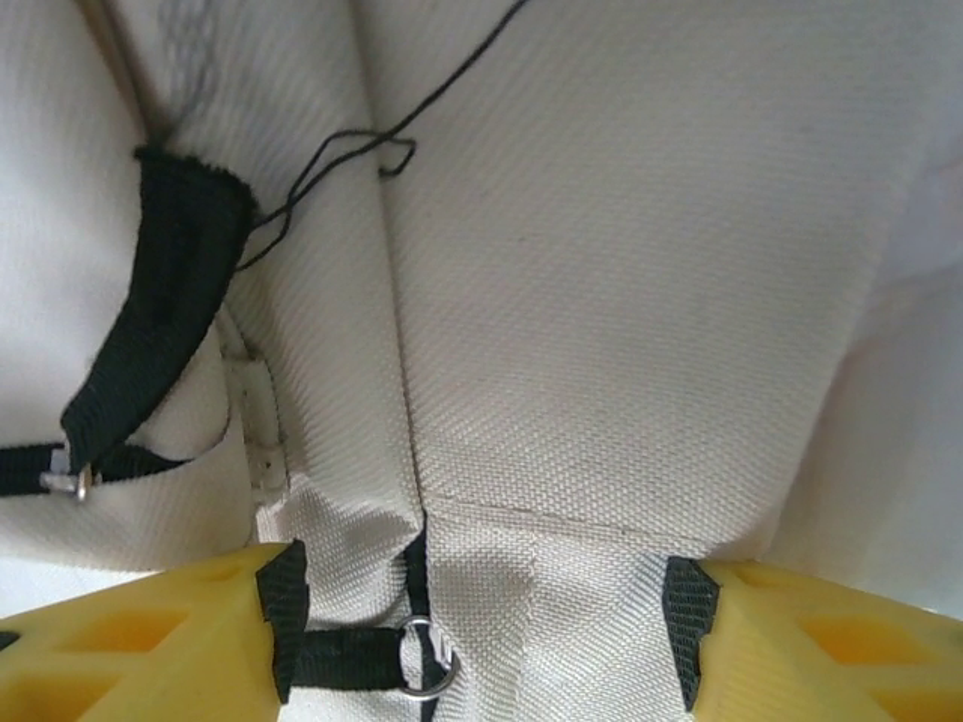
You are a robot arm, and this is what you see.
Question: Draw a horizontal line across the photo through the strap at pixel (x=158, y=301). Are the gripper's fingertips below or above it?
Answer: Below.

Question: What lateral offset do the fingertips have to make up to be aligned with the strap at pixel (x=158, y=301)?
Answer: 4.0 centimetres left.

